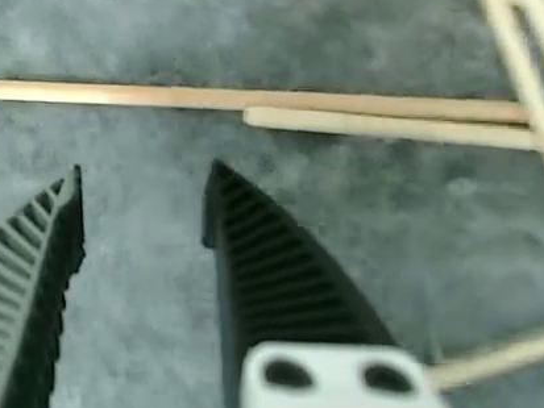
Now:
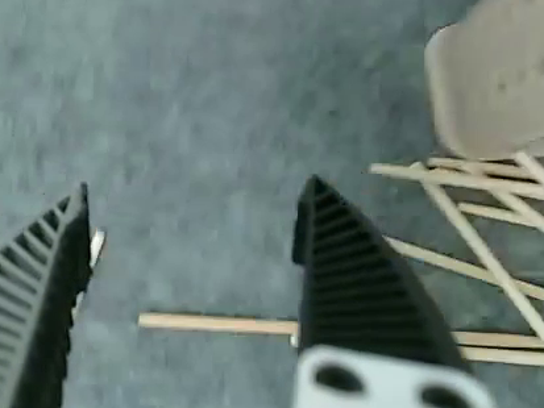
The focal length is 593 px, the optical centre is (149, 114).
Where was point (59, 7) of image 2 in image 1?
out of view
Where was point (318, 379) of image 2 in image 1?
on the gripper
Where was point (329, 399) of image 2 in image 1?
on the gripper
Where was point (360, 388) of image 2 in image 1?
on the gripper
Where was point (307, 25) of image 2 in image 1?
out of view
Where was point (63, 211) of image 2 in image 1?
on the gripper
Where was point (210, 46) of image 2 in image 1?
out of view
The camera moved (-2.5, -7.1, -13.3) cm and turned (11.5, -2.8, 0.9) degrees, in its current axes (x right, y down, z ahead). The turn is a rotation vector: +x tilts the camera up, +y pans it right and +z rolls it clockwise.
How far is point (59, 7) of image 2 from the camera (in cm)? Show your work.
Match in image 1: out of view, so can't triangulate
Depth ~ 34.8 cm
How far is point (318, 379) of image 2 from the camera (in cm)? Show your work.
Match in image 1: it moves with the camera, so can't triangulate
Depth ~ 7.6 cm
